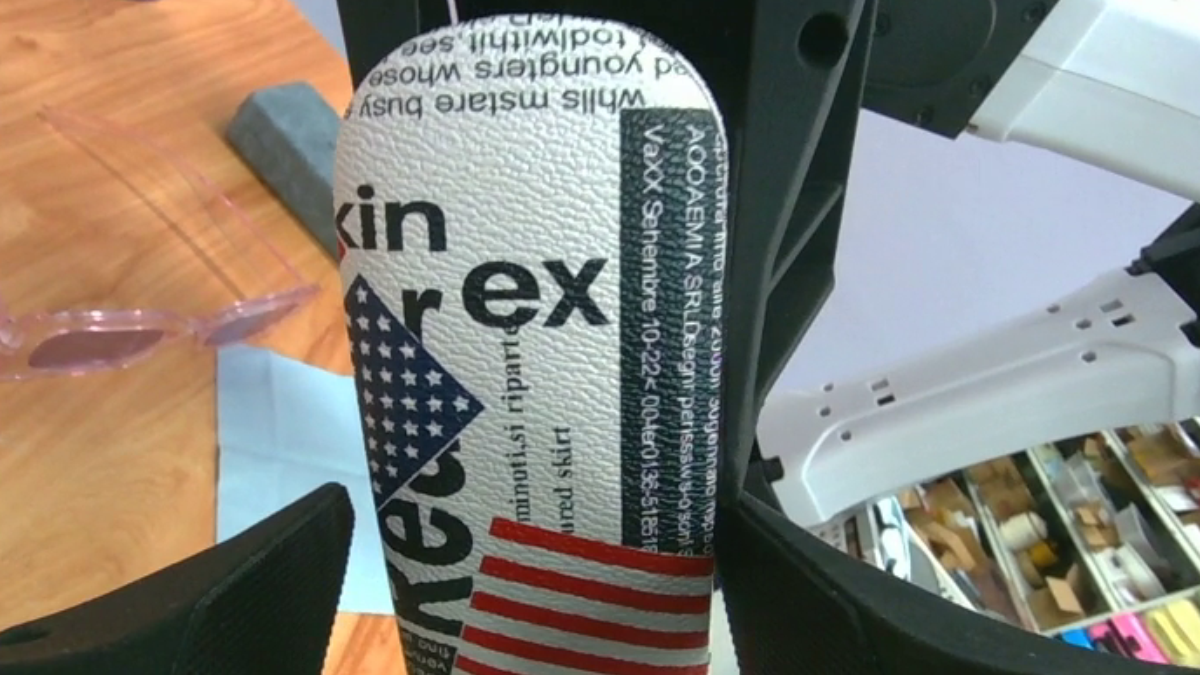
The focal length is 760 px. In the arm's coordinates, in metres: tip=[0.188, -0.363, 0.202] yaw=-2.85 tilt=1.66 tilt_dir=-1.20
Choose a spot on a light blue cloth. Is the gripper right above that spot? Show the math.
Light blue cloth: pixel (285, 403)
Where the gripper would land: (527, 500)
Gap right in the image: about 0.006 m (measured in the arm's xy plane; from this camera angle, the point appears left of the landing spot)
Gap up in the image: about 0.179 m
Image right, in the arm's axes = (cos(yaw), sin(yaw)) = (cos(-2.85), sin(-2.85)) = (-0.958, -0.287)
Image up, in the arm's axes = (-sin(yaw), cos(yaw)) = (0.287, -0.958)
Move = gap right * image right + gap up * image up = 0.006 * (-0.958, -0.287) + 0.179 * (0.287, -0.958) = (0.046, -0.173) m
Goal = tip + move = (0.188, -0.363) + (0.046, -0.173) = (0.234, -0.536) m
Length of the move = sqrt(0.046^2 + (-0.173)^2) = 0.179 m
Lined up (within 0.02 m)? 0.179 >= 0.02, so no
